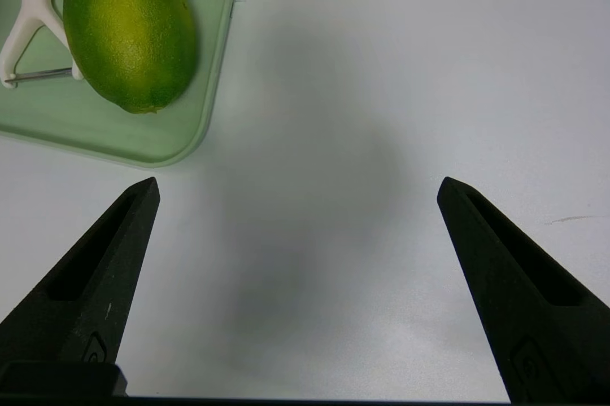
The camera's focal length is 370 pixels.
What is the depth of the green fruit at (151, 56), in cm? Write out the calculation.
True span: about 6.2 cm
Opposite edges: (73, 56), (196, 56)
Span in pixels = 196 - 73 = 123 px
Depth = focal length * true span / span in pixels = 370 * 6.2 / 123 = 18.7 cm
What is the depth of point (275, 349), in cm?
22.0
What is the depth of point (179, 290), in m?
0.234
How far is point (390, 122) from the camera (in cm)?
20.3
